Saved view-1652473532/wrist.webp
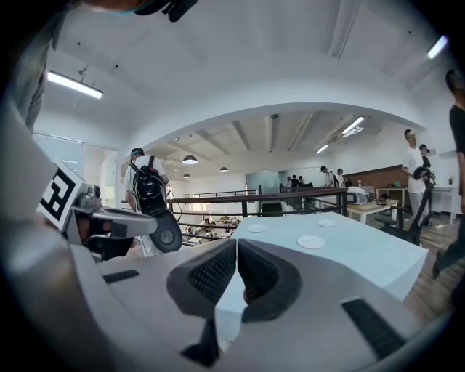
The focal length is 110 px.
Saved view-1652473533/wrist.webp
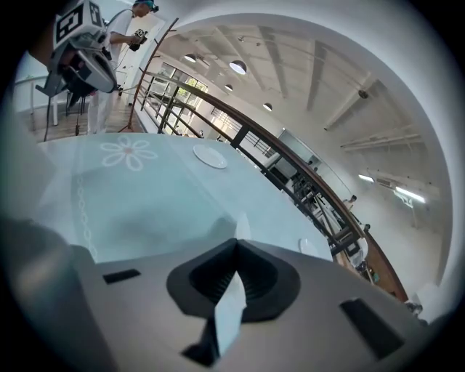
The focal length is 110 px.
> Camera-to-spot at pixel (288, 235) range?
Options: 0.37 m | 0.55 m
0.37 m
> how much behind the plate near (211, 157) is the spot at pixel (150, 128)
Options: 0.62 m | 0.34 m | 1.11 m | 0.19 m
1.11 m
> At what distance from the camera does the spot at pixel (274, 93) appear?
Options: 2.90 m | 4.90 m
4.90 m
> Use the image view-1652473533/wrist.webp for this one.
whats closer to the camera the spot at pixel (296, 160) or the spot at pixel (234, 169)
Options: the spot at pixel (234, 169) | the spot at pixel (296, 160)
the spot at pixel (234, 169)
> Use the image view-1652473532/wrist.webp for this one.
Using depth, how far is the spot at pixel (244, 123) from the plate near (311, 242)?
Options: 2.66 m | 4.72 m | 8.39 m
4.72 m
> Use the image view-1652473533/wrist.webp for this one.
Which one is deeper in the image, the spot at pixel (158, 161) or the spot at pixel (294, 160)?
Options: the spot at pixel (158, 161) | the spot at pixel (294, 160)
the spot at pixel (294, 160)
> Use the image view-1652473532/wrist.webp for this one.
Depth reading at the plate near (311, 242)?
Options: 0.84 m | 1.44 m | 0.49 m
0.49 m
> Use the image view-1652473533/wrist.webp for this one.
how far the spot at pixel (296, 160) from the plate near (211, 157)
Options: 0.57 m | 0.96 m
0.57 m
